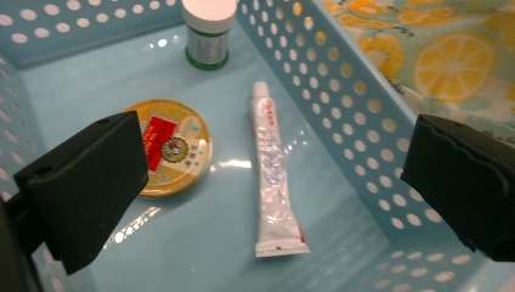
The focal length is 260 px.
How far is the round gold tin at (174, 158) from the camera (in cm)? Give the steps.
Actual span ≈ 6.8 cm
Opposite edges: (164, 99), (180, 192)
Apparent span = √((180 - 164)² + (192 - 99)²) = 94 px
Distance from the camera = focal length × actual span / apparent span = 260 × 6.8 / 94 = 18.8 cm
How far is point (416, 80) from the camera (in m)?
0.210
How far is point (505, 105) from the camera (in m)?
0.183
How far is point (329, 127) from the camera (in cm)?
20.9
